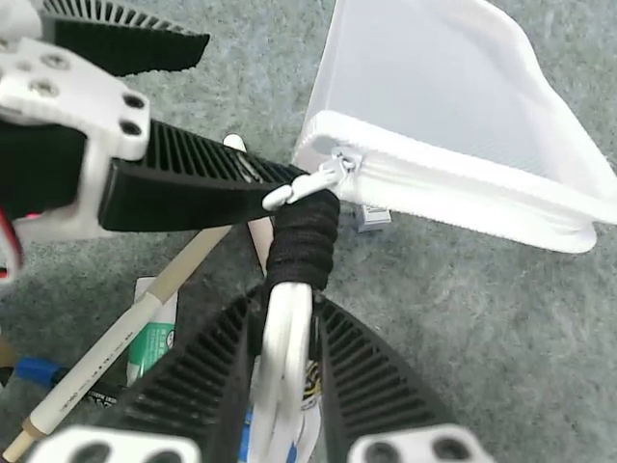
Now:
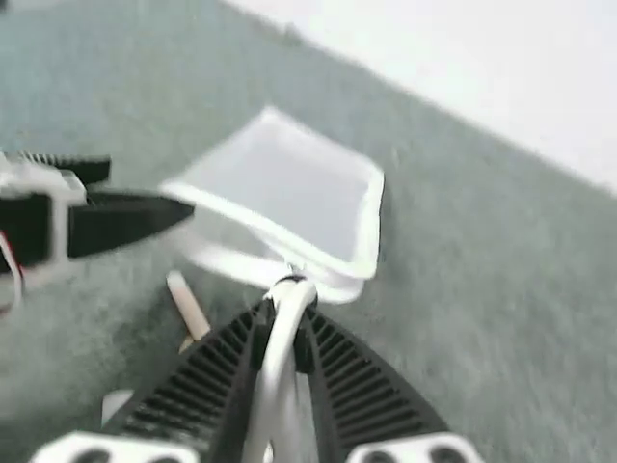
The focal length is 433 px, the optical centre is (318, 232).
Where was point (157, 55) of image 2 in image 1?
out of view
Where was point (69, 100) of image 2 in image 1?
out of view
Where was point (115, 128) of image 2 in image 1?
out of view
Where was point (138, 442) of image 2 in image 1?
on the gripper
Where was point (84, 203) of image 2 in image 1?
moved
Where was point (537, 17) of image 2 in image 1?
out of view
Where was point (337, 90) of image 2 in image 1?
out of view
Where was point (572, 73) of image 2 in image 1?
out of view
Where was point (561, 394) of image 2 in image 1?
out of view
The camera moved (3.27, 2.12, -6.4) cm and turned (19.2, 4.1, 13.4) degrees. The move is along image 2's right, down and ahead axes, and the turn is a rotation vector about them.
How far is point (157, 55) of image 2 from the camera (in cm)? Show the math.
Match in image 1: out of view, so can't triangulate
Estimated depth ~ 55.8 cm
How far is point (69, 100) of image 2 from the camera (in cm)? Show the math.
Match in image 1: out of view, so can't triangulate
Estimated depth ~ 48.0 cm
